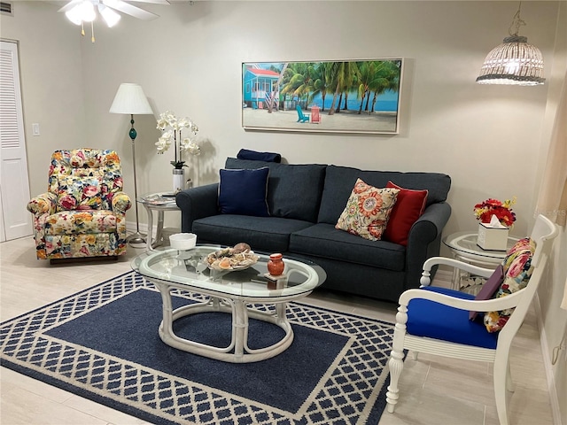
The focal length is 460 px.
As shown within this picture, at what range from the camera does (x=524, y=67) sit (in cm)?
303

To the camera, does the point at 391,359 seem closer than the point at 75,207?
Yes

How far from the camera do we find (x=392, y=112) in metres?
3.96

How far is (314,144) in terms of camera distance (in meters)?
4.35

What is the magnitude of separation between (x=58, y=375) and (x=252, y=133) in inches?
114

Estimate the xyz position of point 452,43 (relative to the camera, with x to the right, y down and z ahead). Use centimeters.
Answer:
(136, -136, 372)

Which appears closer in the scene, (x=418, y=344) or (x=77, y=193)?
(x=418, y=344)

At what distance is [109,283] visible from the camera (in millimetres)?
3699

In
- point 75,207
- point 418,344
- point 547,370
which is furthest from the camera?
point 75,207

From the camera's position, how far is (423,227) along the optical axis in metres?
3.05

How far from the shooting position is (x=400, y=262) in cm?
316

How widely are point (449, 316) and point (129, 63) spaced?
438 centimetres

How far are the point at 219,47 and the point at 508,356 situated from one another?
150 inches

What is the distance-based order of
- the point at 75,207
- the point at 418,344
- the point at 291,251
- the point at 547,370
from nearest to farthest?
the point at 418,344
the point at 547,370
the point at 291,251
the point at 75,207

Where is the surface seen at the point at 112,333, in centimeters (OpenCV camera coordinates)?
(-107, 76, 287)

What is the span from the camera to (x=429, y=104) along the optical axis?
3865mm

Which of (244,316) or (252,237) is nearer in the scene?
(244,316)

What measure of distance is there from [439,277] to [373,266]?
1.05m

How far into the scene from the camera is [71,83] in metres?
5.31

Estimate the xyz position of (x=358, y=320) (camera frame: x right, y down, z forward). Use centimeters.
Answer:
(51, 74, 315)

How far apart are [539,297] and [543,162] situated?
98 cm

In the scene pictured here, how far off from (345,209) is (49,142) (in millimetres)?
3537

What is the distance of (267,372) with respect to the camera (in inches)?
98.0
